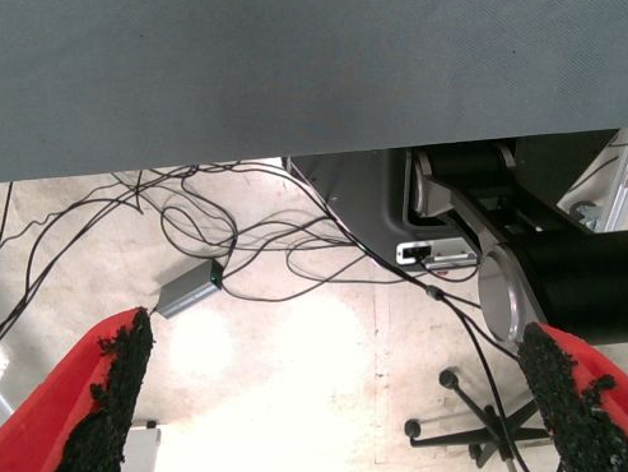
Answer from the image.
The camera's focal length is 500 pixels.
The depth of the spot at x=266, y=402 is 74.8 inches.
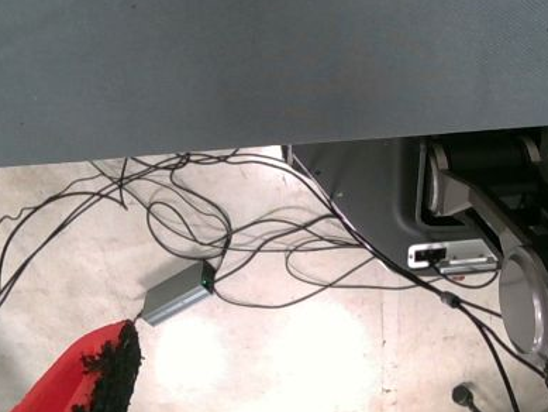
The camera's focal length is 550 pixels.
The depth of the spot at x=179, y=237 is 55.6 inches.
